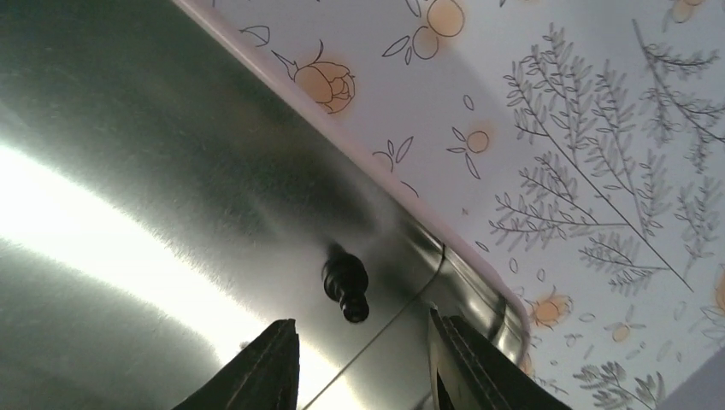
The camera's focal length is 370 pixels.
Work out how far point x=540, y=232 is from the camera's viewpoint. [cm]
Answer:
15.1 cm
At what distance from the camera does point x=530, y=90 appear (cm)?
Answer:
13.0 cm
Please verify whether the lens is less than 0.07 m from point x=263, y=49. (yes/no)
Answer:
No
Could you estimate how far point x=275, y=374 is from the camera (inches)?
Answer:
3.0 in
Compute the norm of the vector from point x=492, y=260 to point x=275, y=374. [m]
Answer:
0.104 m
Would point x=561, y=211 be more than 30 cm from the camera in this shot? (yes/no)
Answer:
No
